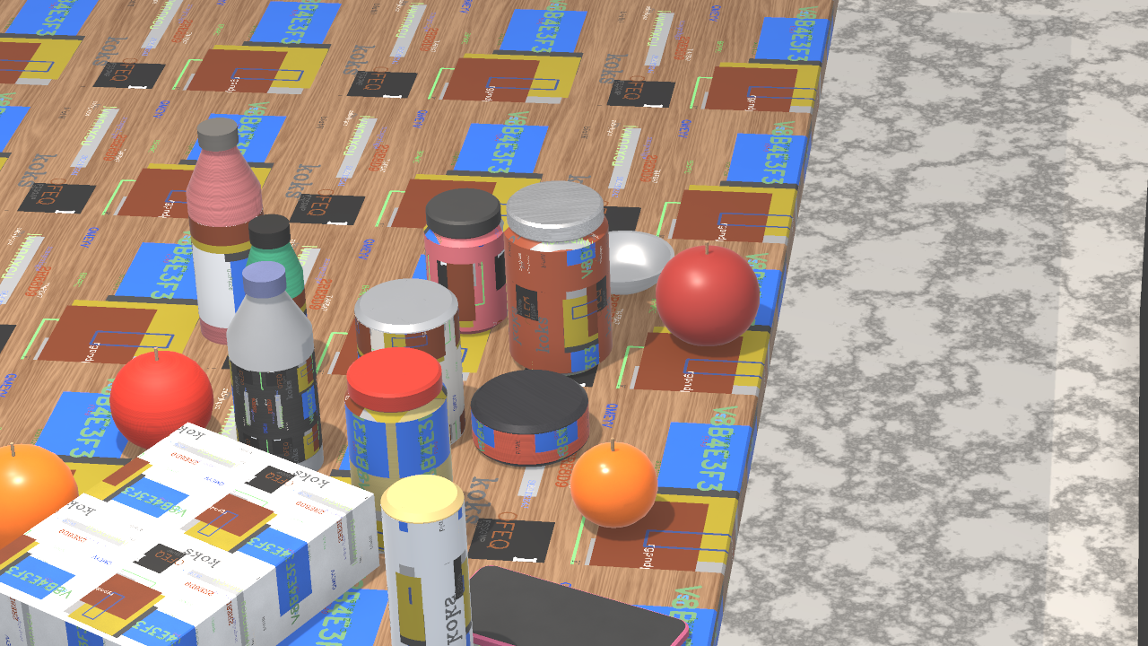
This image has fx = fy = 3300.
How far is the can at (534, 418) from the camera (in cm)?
236.9
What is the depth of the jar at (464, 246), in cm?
252.1
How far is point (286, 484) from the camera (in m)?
2.244
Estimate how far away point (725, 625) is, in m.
3.216
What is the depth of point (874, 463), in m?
3.455
